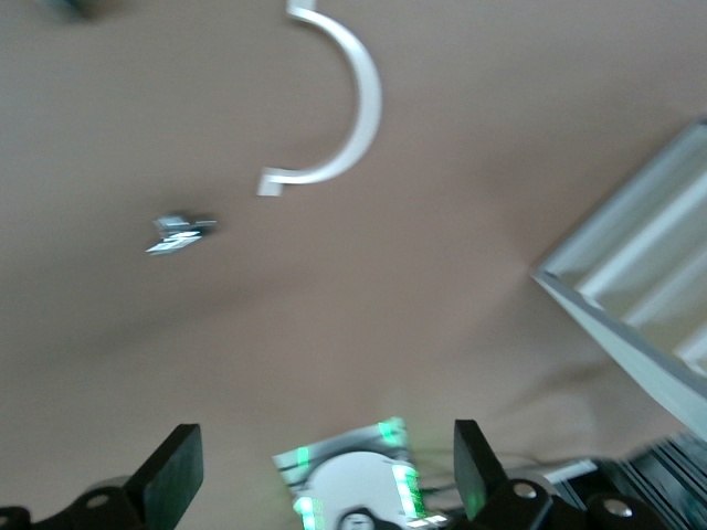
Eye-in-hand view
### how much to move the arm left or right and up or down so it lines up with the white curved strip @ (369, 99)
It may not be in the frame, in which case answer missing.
right by 2.2 centimetres, then up by 21.0 centimetres

